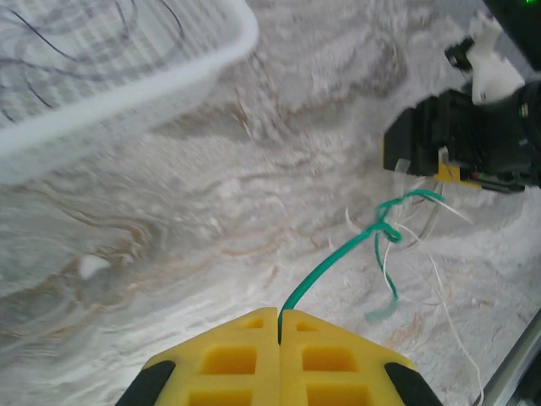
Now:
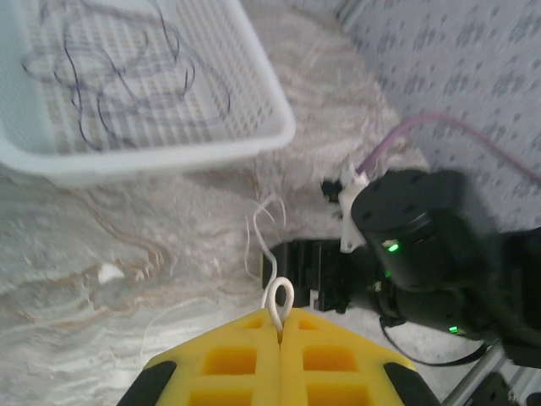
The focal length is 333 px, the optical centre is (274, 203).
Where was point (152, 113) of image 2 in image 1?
[97, 69]
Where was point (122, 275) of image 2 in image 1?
[106, 264]
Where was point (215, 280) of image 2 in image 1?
[217, 242]
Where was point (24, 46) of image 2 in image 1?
out of view
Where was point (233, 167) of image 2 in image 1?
[211, 106]
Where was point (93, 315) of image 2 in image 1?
[84, 316]
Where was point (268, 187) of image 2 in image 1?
[259, 117]
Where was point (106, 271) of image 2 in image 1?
[88, 265]
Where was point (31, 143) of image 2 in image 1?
out of view
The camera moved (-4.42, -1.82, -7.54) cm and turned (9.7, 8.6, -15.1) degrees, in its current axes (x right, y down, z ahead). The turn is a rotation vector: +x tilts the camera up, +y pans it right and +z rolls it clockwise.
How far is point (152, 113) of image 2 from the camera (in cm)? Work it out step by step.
Same point in image 1: (97, 69)
Lens distortion: small
Without the rotation = (97, 69) rotated by (-9.7, -8.6, 15.1) degrees = (78, 74)
Shift in x = 78 - 152 = -74 px
Pixels from centre = 78 - 274 = -196 px
Depth = (focal length * move right - pixels from centre * move ahead) / shift = (333 * (-4.42) - (-196) * (-7.54)) / (-74) = (-1471.86 - 1477.84) / (-74) = -2949.7 / (-74) = 39.9 cm
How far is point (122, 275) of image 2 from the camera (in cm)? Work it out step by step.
Same point in image 1: (106, 264)
Lens distortion: small
Without the rotation = (106, 264) rotated by (-9.7, -8.6, 15.1) degrees = (10, 273)
Shift in x = 10 - 122 = -112 px
Pixels from centre = 10 - 274 = -264 px
Depth = (focal length * move right - pixels from centre * move ahead) / shift = (333 * (-4.42) - (-264) * (-7.54)) / (-112) = (-1471.86 - 1990.56) / (-112) = -3462.42 / (-112) = 30.9 cm
